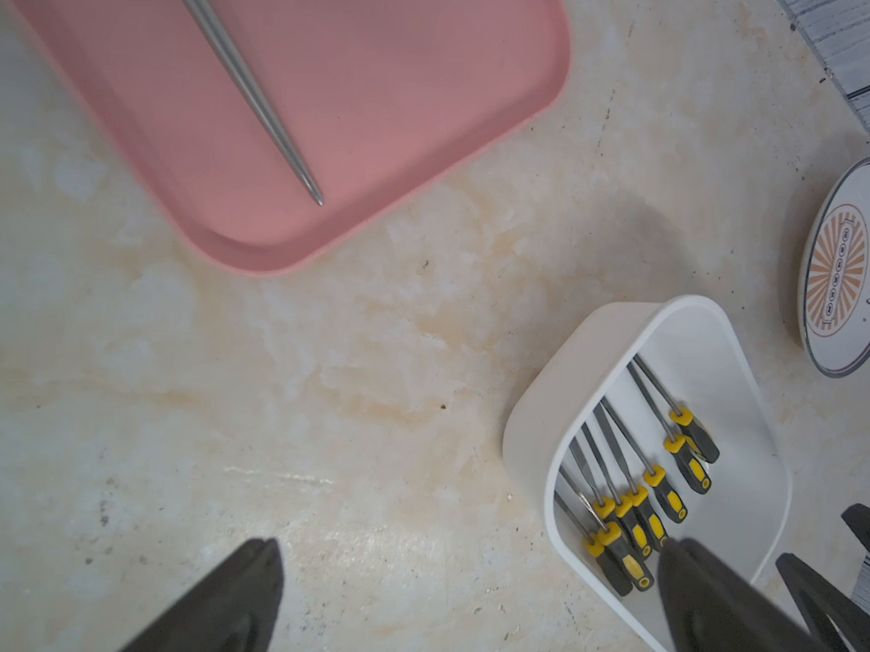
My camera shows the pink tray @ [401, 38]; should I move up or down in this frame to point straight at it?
Shift up, then it points at the pink tray.
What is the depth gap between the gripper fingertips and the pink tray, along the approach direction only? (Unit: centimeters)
Estimated 17.0cm.
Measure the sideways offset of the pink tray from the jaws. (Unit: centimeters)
Something like 2.5cm to the left.
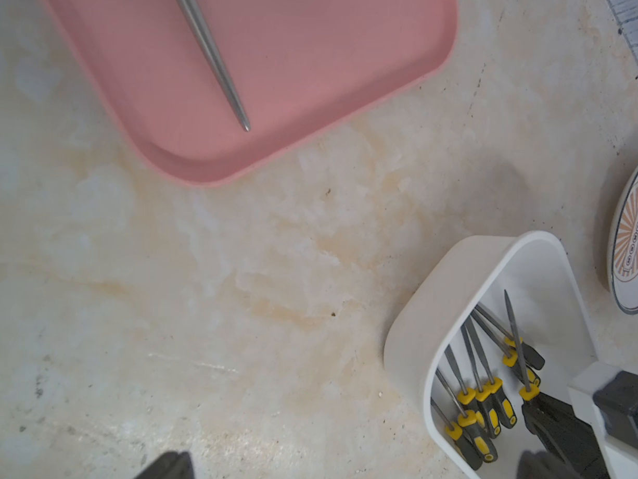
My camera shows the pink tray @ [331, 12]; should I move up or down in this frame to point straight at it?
Shift up, then it points at the pink tray.
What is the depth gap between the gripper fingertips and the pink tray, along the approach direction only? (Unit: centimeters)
Estimated 18.0cm.
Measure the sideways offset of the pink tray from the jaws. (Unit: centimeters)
Something like 0.6cm to the left.
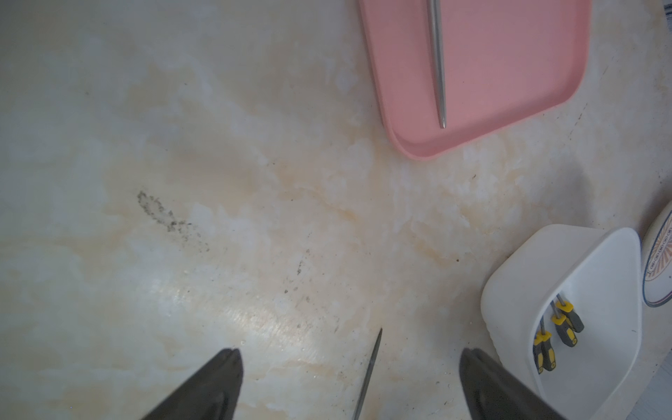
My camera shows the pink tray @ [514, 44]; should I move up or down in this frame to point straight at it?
Shift up, then it points at the pink tray.
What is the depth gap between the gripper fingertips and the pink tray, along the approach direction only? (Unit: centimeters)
Estimated 18.1cm.
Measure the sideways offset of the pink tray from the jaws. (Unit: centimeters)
Something like 14.9cm to the right.
